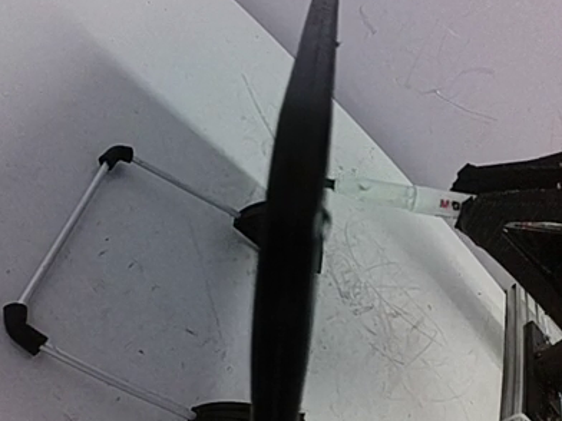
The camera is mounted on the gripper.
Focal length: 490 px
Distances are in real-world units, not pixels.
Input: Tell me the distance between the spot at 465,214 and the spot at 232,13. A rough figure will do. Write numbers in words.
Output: twenty-three inches
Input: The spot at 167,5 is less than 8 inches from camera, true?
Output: no
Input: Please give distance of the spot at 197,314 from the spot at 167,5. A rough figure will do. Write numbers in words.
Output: sixteen inches
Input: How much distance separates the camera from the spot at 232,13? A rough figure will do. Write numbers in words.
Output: twenty-six inches
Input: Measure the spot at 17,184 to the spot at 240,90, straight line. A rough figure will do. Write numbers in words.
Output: twelve inches
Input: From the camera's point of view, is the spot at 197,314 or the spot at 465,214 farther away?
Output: the spot at 197,314
